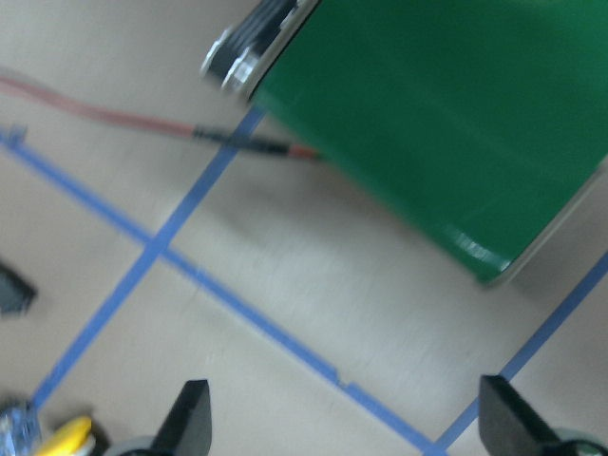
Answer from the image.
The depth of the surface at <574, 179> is 206mm.
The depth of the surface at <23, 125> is 281mm.
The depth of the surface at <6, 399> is 305mm.
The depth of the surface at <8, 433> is 278mm.
